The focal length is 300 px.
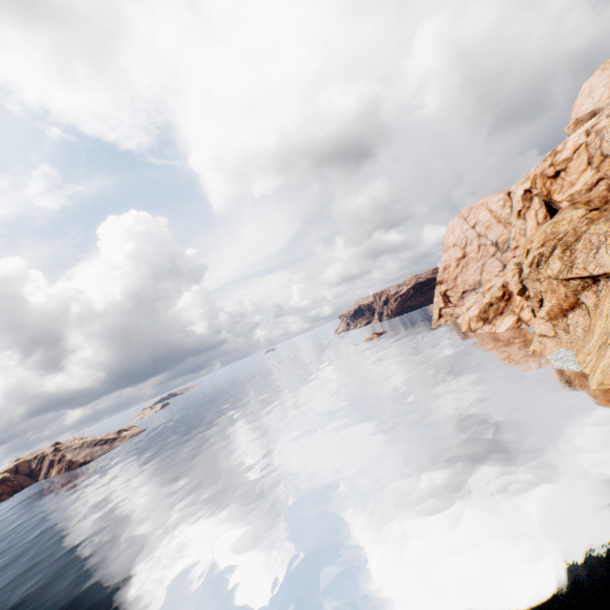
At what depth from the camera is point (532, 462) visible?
21.5 m

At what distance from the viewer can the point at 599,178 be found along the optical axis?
39625 mm

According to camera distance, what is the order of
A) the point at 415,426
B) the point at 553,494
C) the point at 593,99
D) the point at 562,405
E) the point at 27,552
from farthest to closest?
the point at 593,99
the point at 27,552
the point at 415,426
the point at 562,405
the point at 553,494

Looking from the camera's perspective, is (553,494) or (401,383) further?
(401,383)

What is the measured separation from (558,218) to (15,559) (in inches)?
3583

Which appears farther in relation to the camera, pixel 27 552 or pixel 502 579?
pixel 27 552

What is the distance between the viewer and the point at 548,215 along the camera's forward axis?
55625 mm

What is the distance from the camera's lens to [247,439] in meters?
55.3

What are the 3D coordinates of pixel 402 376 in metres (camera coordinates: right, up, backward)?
(17.22, -12.51, -53.75)

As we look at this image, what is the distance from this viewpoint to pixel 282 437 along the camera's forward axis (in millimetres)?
48719

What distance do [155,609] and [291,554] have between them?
1113cm

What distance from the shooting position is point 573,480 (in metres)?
18.7

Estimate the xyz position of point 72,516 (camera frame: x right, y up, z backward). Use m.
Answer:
(-41.33, -37.59, -54.31)

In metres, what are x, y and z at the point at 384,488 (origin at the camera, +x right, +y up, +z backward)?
(6.66, -15.36, -25.53)

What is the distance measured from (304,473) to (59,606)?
83.3 feet

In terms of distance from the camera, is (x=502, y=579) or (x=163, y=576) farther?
(x=163, y=576)

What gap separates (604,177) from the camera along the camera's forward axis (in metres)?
39.1

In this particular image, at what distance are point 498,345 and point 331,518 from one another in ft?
127

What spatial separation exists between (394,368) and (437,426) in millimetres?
29390

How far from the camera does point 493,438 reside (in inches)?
1024

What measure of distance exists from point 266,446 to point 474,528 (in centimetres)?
3450

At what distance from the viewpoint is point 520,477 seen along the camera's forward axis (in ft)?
68.0

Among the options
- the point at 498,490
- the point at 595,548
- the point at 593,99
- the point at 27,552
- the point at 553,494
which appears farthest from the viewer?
the point at 593,99
